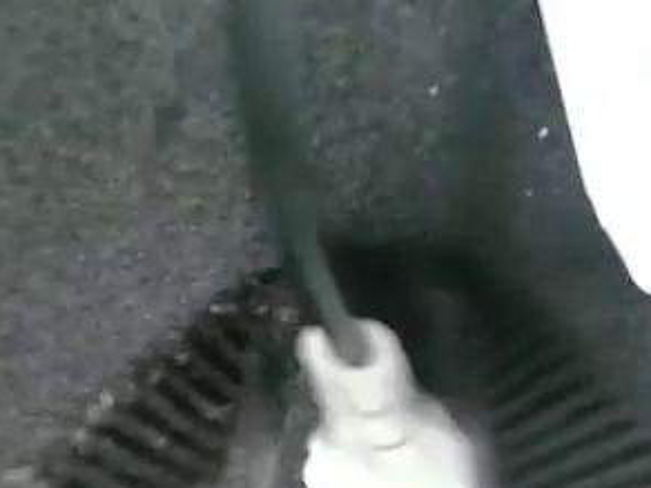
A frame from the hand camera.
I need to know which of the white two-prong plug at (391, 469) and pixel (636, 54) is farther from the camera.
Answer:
the white two-prong plug at (391, 469)
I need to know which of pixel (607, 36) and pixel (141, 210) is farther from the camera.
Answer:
pixel (141, 210)
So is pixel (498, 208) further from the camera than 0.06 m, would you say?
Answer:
yes
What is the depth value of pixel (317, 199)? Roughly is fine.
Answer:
~0.12 m
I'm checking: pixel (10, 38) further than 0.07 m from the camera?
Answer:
yes
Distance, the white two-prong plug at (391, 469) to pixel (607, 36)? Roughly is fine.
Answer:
~0.06 m
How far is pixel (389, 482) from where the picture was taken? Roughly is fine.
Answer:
~0.12 m
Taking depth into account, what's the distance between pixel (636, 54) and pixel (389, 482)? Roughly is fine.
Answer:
~0.06 m
